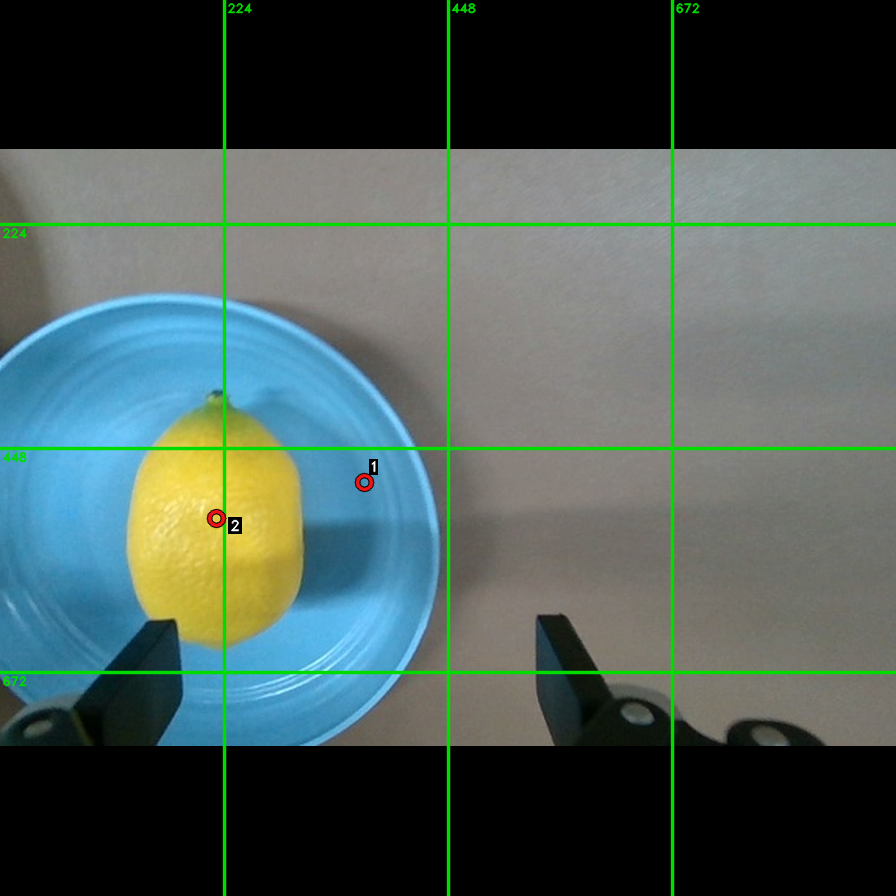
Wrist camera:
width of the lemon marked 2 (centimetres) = 7.2
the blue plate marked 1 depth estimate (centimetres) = 24.2
